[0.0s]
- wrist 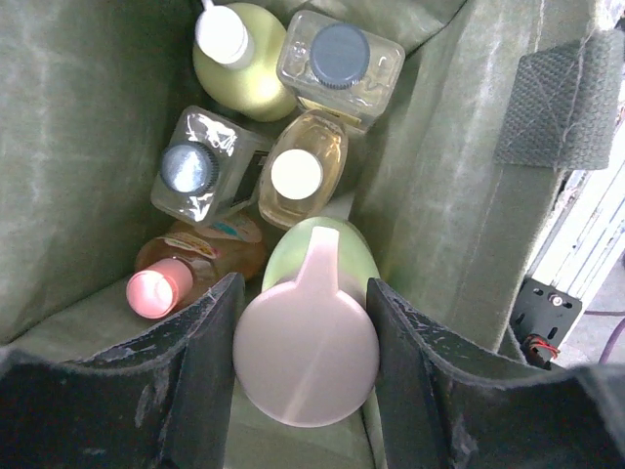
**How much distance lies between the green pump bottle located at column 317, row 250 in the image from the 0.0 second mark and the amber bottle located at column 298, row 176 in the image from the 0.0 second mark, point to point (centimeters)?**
Roughly 13.1 cm.

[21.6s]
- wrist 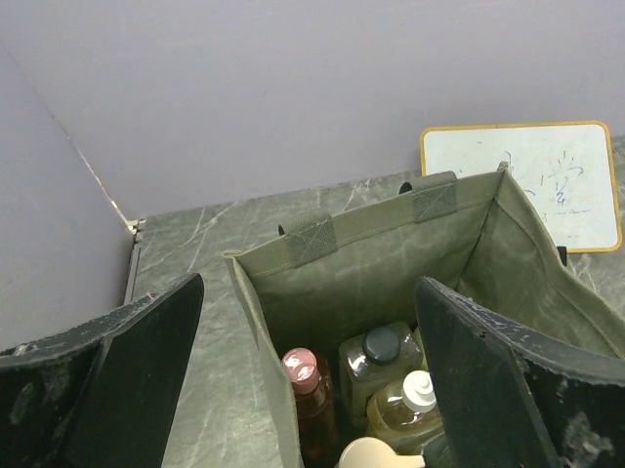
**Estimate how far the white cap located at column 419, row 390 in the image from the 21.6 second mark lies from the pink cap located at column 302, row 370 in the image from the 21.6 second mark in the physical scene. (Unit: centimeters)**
Somewhere around 10.0 cm.

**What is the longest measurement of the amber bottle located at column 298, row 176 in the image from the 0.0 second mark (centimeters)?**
around 9.3 cm

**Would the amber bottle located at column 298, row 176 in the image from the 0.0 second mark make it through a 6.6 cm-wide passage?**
Yes

